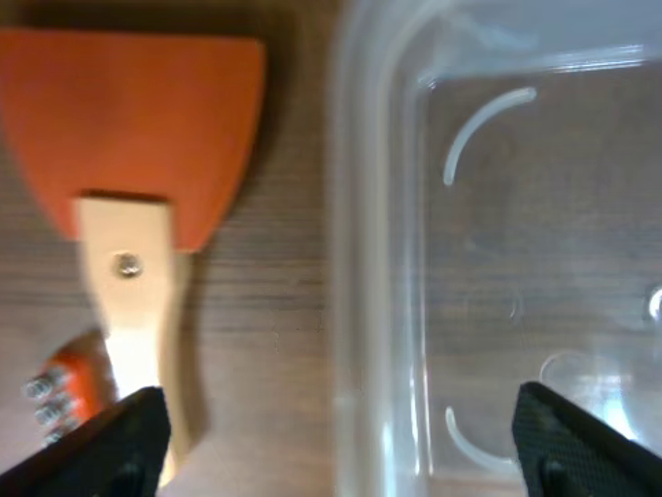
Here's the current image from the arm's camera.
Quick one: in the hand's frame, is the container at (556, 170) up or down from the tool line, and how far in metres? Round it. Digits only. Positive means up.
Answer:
0.03
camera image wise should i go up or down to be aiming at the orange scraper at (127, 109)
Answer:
up
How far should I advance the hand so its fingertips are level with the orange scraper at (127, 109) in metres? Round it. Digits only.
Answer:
0.08
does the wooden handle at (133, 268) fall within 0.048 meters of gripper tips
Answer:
no
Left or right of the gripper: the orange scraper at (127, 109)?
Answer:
left
